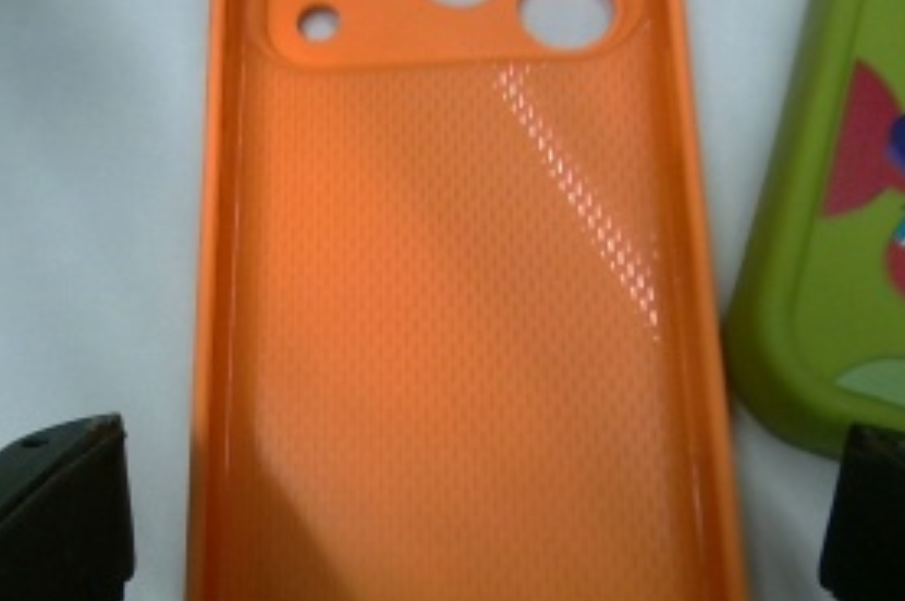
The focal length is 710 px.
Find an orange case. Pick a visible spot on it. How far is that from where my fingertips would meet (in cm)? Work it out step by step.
Where the fingertips would meet: pixel (461, 427), depth ≈ 11.2 cm
Orange case: pixel (465, 550), depth ≈ 10.3 cm
Forward = object depth - fingertip depth = 10.3 - 11.2 = -0.9 cm
Right of the fingertips ≈ 0.0 cm
Down from the fingertips ≈ 1.7 cm
Straight-line distance = √(forward² + right² + down²) = √((-0.9)² + 0.0² + 1.7²) = 1.9 cm
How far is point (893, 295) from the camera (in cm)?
10.0
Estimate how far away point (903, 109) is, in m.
0.106
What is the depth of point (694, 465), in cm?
10.3
